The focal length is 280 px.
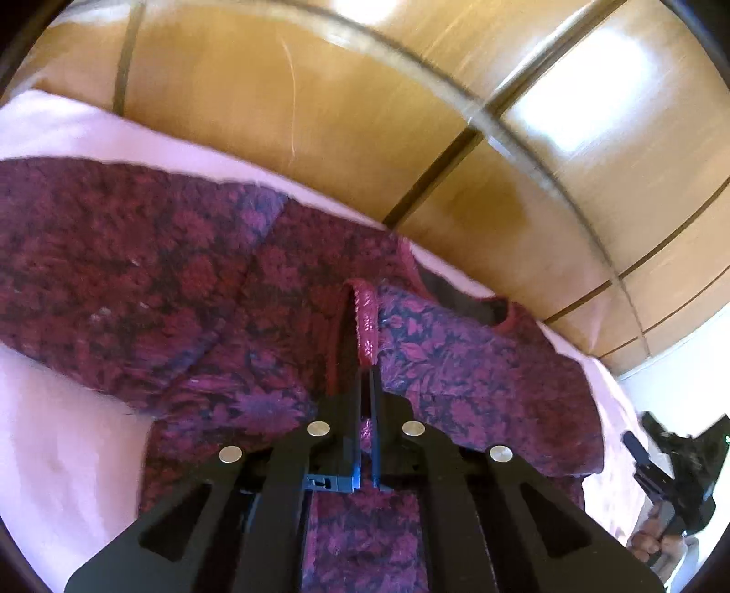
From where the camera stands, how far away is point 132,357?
93 mm

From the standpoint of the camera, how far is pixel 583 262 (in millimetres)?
317

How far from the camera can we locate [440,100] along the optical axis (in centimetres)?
19.3

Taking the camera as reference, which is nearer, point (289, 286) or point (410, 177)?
point (289, 286)

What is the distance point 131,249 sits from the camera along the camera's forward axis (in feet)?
0.373

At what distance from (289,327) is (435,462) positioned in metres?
0.105

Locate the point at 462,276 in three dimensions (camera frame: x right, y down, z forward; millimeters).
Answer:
(129, -37, 351)

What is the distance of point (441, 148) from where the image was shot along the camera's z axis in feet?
0.763

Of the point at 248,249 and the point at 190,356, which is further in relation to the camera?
the point at 248,249

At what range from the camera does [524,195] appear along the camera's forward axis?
0.847 ft

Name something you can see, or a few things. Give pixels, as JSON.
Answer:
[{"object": "pink bed sheet", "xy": [59, 434]}]

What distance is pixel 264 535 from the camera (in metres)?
0.040

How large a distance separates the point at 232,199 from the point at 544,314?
48.6cm

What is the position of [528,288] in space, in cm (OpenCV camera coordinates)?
(24.8, -2.6, 37.3)

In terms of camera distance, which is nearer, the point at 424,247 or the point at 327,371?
the point at 327,371

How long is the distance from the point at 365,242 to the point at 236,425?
160mm

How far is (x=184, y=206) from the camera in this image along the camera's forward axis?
5.74 inches

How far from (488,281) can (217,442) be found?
0.376 m
